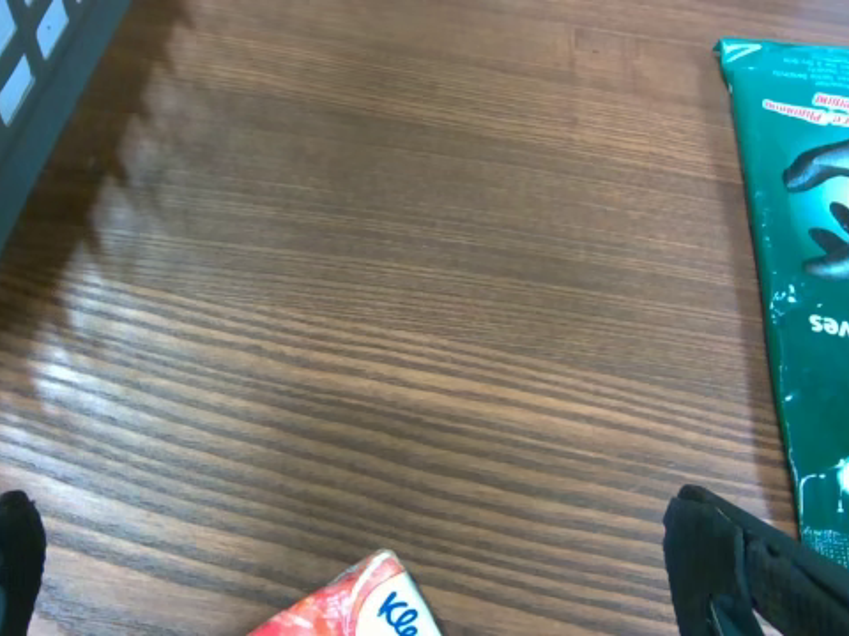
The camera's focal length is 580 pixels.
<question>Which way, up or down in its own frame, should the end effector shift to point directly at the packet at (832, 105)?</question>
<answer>Up</answer>
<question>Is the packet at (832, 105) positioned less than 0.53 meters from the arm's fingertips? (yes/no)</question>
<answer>Yes</answer>
